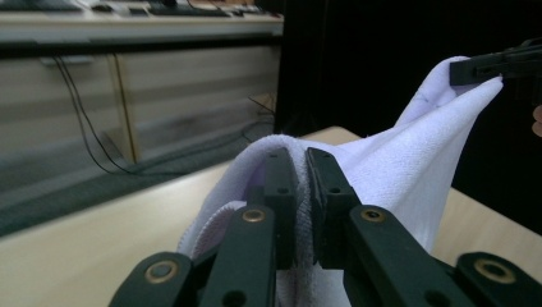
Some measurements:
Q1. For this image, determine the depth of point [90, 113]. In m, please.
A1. Depth: 1.263 meters.

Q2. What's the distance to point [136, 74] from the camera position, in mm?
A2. Its depth is about 1335 millimeters.

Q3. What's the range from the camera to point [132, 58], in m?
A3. About 1.288 meters.

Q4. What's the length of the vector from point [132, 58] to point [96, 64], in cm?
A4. It's about 15.7 centimeters.

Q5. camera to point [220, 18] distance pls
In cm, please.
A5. Point [220, 18] sits about 130.5 centimeters away.

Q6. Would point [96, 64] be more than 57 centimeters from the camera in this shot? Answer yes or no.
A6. yes

